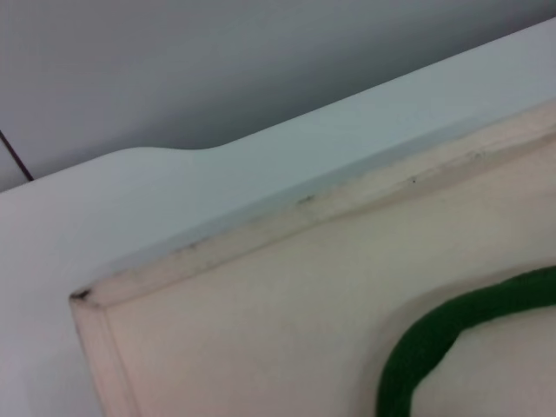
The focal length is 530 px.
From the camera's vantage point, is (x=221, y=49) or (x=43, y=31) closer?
(x=43, y=31)

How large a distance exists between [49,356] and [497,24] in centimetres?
35.9

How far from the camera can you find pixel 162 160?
333 mm

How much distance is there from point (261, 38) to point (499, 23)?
18.0cm

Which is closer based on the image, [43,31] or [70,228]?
[43,31]

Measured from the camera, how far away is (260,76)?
346 mm

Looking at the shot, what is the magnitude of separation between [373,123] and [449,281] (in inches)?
4.42

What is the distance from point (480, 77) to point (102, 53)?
0.236 meters

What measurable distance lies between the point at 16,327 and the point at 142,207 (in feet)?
0.305

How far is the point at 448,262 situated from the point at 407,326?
42mm

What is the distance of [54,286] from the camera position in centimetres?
29.7

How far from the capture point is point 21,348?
0.919 feet

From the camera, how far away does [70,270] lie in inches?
11.84

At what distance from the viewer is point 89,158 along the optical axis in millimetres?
349

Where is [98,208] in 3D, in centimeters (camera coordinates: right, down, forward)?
(-10.4, -0.2, 31.9)

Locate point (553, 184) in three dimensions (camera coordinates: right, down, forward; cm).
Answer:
(15.7, -1.5, 29.9)

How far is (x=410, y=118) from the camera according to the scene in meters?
0.335

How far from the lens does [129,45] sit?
29.0 centimetres

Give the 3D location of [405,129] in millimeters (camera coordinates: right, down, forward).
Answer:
(83, -51, 331)

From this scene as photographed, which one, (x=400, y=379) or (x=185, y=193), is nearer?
(x=400, y=379)

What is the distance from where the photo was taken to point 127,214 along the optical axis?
1.036 feet
